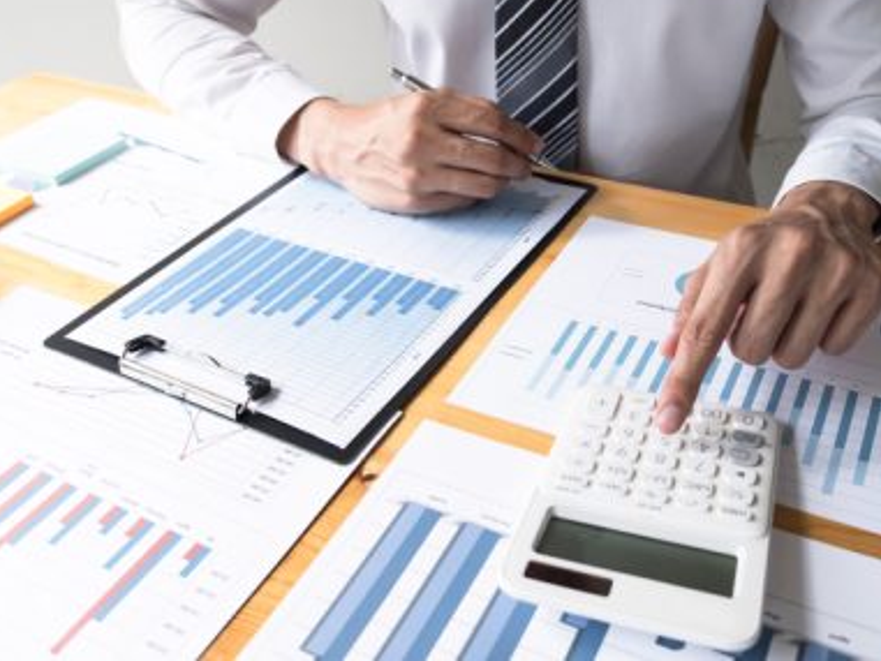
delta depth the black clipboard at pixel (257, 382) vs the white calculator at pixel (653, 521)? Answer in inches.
4
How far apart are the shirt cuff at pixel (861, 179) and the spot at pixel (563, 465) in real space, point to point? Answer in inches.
13
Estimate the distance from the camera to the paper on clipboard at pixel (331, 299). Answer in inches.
29
